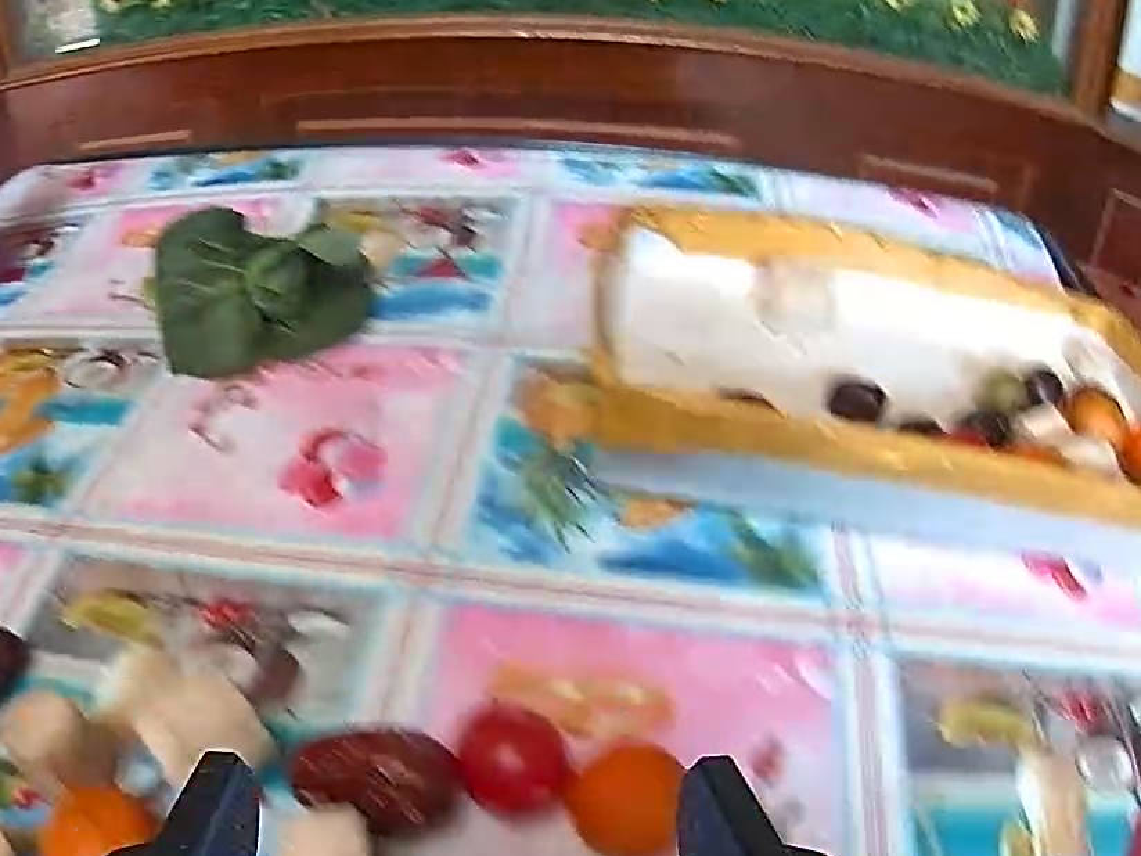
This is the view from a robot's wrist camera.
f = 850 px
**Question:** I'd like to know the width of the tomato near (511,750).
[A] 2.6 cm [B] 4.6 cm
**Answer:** [A] 2.6 cm

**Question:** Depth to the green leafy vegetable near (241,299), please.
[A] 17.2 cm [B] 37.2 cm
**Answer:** [B] 37.2 cm

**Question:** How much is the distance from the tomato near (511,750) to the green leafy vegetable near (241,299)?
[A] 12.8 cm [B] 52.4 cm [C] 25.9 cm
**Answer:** [C] 25.9 cm

